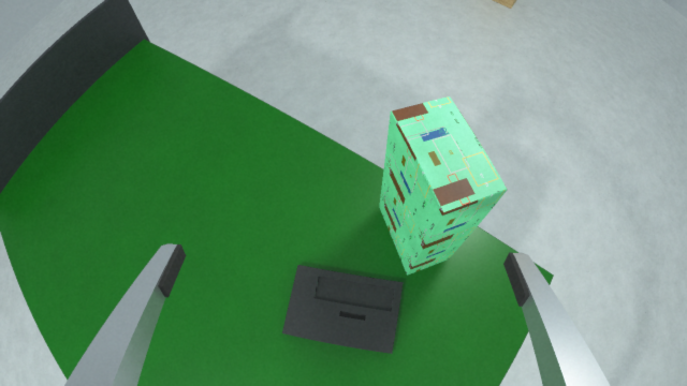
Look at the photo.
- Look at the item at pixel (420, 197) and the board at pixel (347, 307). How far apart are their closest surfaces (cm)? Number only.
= 1.2
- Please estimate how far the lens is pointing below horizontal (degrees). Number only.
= 63
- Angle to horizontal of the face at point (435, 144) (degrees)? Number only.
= 0
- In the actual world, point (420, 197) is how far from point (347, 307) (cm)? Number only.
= 18.9
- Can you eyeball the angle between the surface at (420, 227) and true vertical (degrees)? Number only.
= 0
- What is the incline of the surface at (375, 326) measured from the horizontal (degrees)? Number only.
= 0
